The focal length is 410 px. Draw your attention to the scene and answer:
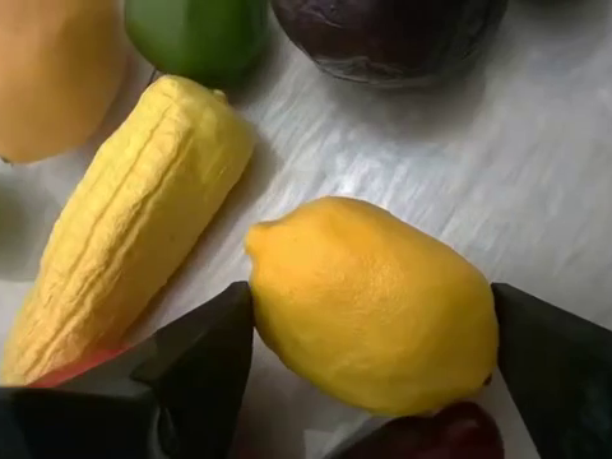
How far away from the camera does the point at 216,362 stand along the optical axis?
8.0 centimetres

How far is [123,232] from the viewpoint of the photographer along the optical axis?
0.12m

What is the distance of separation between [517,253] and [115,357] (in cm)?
11.4

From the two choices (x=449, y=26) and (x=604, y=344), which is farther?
(x=449, y=26)

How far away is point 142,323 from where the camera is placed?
0.517 ft

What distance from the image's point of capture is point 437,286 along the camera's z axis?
0.09m

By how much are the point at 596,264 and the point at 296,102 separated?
11.5 centimetres

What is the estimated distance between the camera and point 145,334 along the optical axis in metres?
0.16

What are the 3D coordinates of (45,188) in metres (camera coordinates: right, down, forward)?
(-0.107, -0.017, 0.176)

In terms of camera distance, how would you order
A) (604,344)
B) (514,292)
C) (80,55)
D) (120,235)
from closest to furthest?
(604,344)
(514,292)
(120,235)
(80,55)

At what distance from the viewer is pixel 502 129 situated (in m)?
0.13

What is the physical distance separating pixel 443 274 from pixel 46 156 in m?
0.15

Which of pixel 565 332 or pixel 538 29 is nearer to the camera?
pixel 565 332

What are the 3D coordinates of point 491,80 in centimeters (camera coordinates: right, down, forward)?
(6.3, -5.1, 13.7)

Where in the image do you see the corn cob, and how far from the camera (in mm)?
(126, 223), 124 mm

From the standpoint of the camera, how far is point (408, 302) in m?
0.09

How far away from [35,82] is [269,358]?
118 millimetres

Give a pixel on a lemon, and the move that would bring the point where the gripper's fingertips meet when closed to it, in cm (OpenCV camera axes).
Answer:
(371, 304), offset (-0.4, -0.4, -2.0)

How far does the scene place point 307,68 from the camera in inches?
6.16
